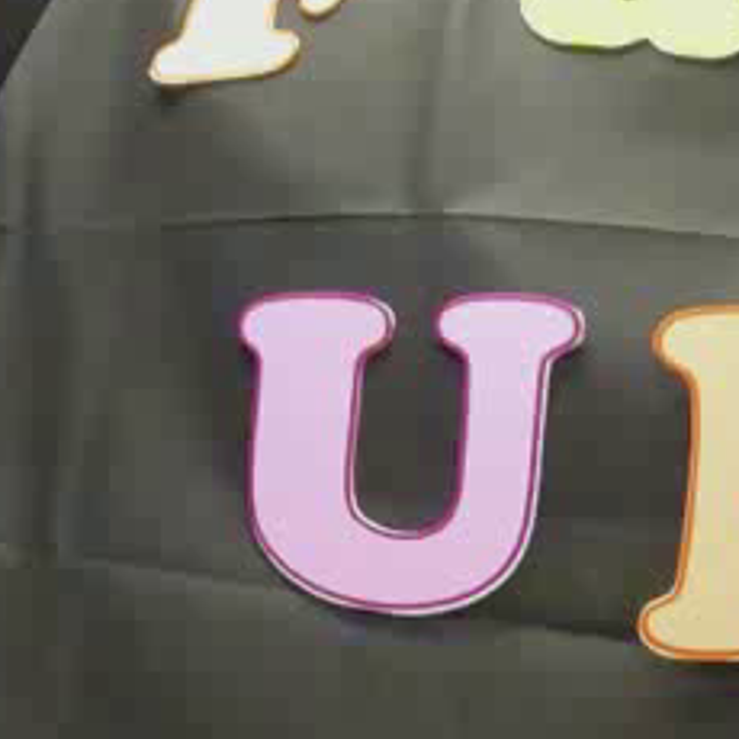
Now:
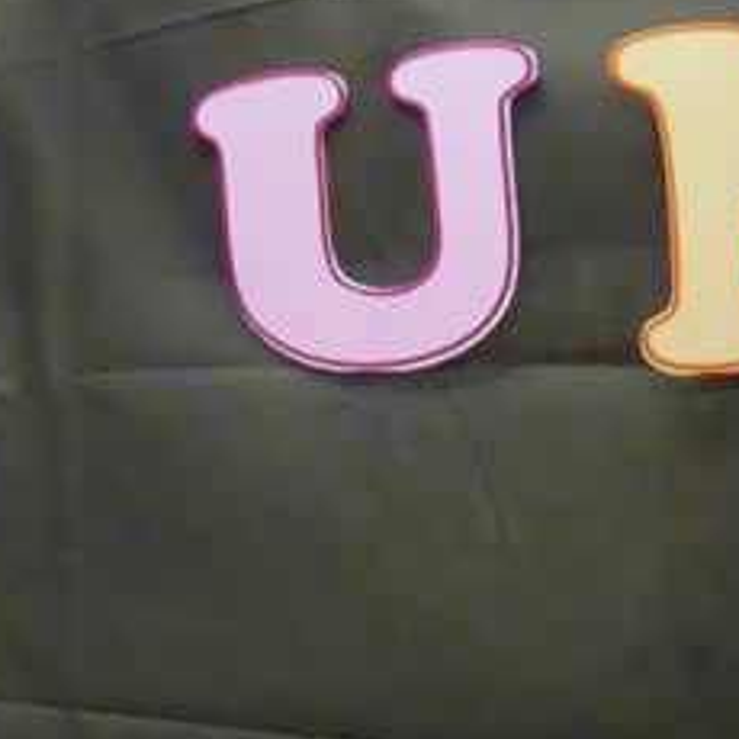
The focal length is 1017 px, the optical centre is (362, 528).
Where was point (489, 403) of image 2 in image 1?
[480, 657]
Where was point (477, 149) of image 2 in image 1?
[511, 406]
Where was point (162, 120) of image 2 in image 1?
[208, 316]
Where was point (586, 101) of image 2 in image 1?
[625, 372]
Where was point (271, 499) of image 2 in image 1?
[250, 713]
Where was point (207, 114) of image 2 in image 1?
[254, 322]
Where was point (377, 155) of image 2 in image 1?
[412, 397]
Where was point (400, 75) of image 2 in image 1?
[448, 317]
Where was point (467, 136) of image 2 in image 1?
[503, 392]
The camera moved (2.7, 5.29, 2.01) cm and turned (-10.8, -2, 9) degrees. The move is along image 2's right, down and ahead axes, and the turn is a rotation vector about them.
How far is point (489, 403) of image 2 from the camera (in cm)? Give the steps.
Same point in image 1: (480, 657)
Lens distortion: too large to triangulate
Estimated depth ~ 76.1 cm
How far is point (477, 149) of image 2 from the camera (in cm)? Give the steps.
Same point in image 1: (511, 406)
Lens distortion: too large to triangulate
Estimated depth ~ 74.3 cm
